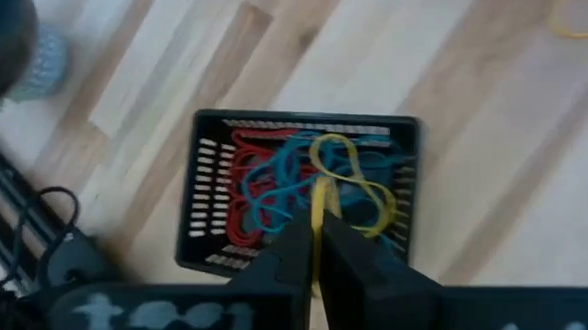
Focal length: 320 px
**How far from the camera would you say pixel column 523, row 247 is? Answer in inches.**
about 8.3 inches

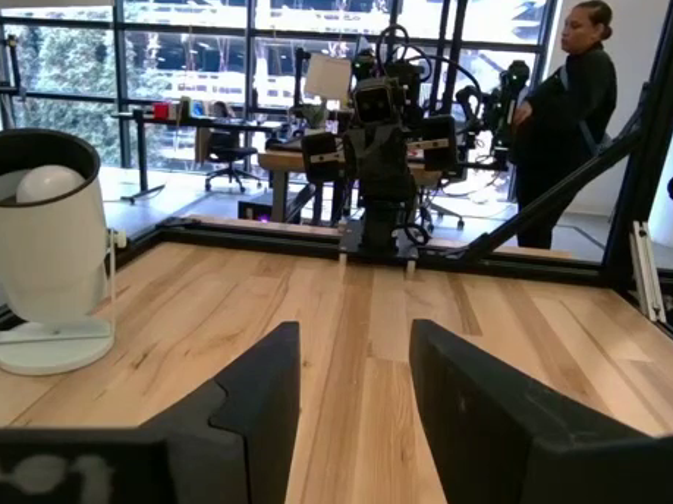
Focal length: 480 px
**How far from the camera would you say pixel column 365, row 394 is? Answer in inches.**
about 16.7 inches

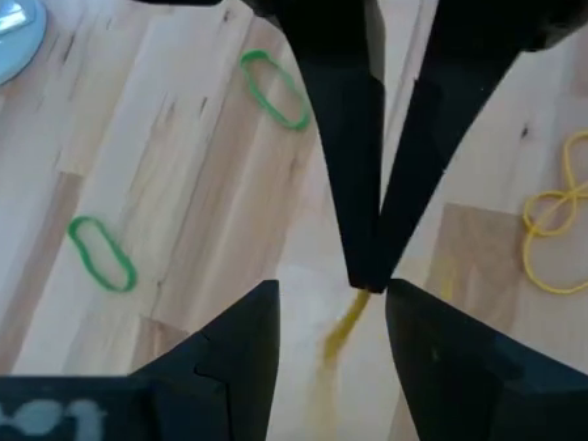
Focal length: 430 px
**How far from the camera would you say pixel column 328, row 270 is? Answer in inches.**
about 9.9 inches

